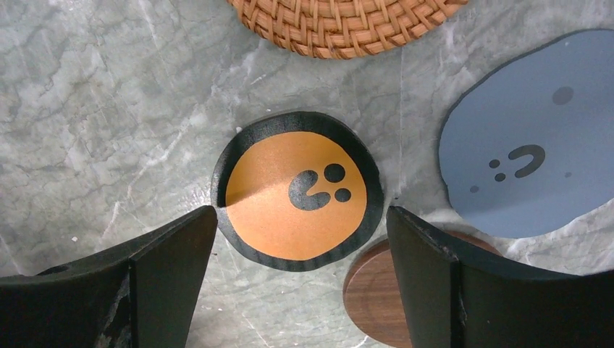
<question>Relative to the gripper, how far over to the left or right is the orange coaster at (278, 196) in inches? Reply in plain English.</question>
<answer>The left/right gap between the gripper fingers and the orange coaster at (278, 196) measures 0.4 inches to the left.</answer>
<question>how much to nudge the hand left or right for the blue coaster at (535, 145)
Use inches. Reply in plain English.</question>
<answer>The lateral offset of the blue coaster at (535, 145) from the gripper fingertips is 3.8 inches to the right.</answer>
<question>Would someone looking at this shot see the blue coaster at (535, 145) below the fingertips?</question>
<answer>No.</answer>
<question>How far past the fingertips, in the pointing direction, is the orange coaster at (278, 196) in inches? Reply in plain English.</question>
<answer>To be level with the orange coaster at (278, 196), the gripper must still advance 0.3 inches.</answer>
